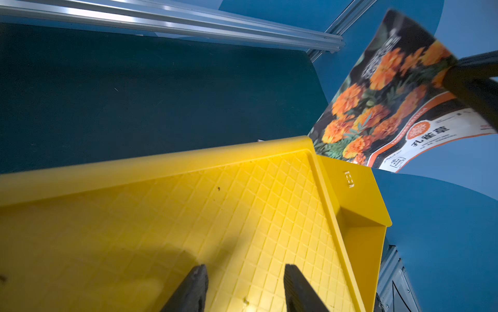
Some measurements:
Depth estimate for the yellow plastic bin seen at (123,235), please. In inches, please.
That's 3 inches.

